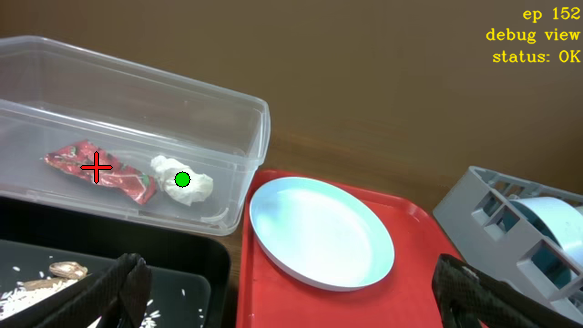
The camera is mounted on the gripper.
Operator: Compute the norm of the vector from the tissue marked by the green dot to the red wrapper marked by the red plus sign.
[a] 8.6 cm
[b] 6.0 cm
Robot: [a] 8.6 cm
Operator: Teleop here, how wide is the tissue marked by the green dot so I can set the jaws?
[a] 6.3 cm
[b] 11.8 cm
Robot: [a] 6.3 cm
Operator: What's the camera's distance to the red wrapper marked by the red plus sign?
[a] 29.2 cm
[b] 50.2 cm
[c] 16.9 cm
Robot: [a] 29.2 cm
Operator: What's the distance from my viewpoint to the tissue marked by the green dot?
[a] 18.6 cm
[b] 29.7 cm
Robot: [b] 29.7 cm
